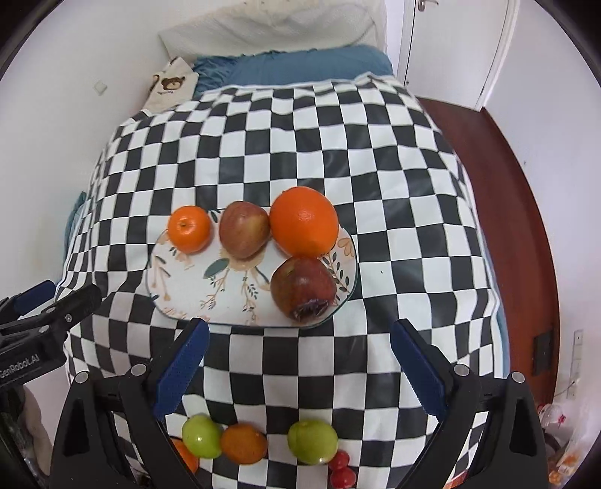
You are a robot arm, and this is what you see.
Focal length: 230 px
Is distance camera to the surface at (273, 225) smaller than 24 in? Yes
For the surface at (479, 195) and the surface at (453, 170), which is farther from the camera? surface at (479, 195)
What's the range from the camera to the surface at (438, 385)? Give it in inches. 2.4
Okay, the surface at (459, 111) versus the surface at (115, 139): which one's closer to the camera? surface at (115, 139)
